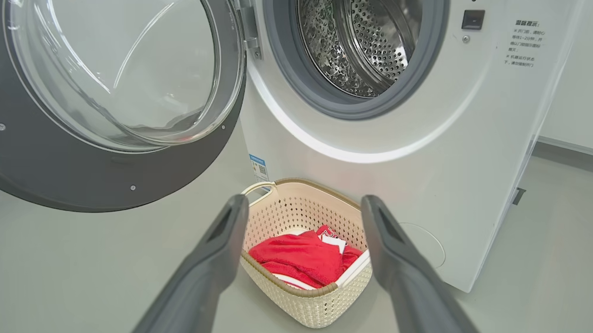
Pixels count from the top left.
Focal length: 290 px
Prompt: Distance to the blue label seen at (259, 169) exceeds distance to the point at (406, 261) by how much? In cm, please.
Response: 70.1

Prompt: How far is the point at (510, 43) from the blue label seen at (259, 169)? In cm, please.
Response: 58.4

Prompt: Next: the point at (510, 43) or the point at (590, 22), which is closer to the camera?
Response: point at (510, 43)

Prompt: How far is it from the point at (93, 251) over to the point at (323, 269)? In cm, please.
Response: 61.2

